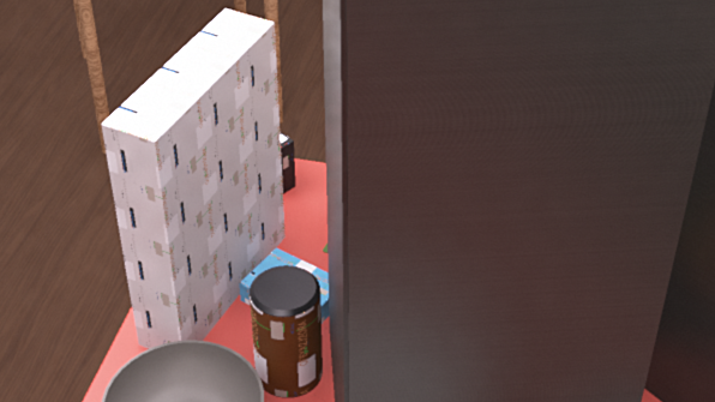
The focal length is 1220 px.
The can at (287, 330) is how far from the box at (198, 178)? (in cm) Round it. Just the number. 16
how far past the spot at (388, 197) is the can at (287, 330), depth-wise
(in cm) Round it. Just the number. 33
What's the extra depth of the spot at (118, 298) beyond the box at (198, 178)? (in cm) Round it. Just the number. 121
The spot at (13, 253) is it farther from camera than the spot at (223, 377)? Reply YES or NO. YES
